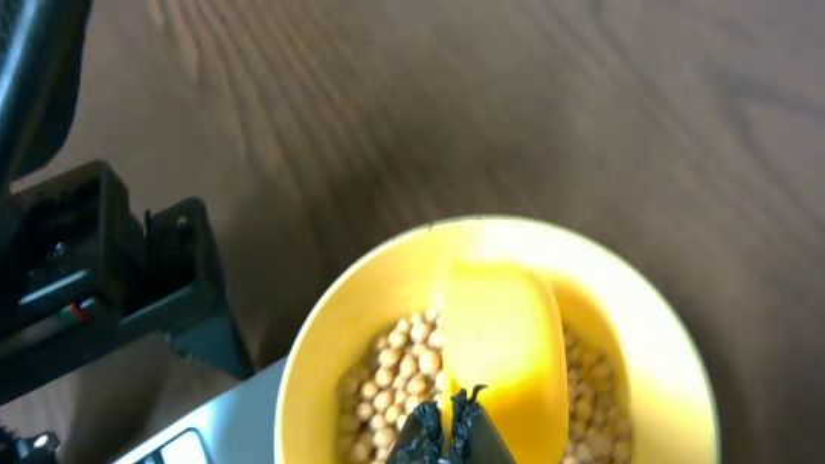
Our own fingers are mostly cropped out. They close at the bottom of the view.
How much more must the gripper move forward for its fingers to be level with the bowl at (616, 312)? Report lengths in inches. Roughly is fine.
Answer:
2 inches.
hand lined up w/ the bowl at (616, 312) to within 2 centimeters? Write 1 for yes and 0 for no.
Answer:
0
